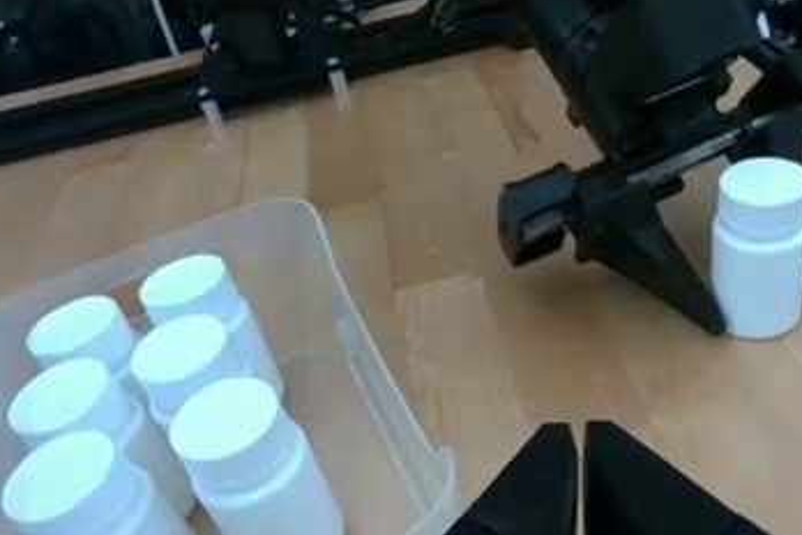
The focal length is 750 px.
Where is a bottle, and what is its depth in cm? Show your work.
Position in the image: (261, 487)
Endpoints: (206, 507), (311, 455)
Span in pixels = √((311 - 206)² + (507 - 455)²) = 117 px
Physical span ≈ 3.7 cm
Depth = focal length × physical span / span in pixels = 750 × 3.7 / 117 = 23.7 cm
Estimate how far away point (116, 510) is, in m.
0.23
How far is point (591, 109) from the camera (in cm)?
35.0
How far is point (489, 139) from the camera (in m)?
0.52
